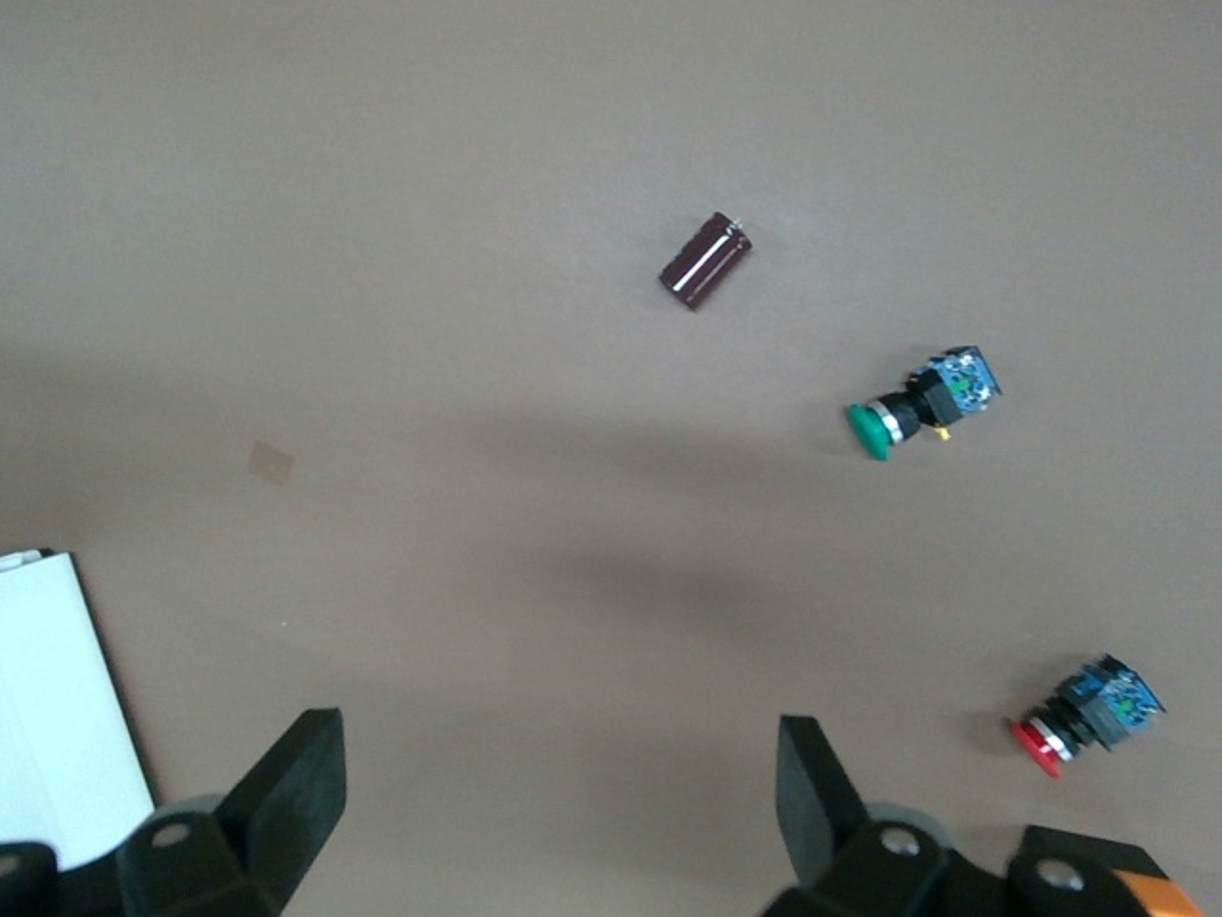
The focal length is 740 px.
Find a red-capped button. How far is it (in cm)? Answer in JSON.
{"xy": [1077, 719], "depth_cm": 44.9}
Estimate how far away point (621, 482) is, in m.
0.477
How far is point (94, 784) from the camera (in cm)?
50.8
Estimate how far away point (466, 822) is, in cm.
53.6
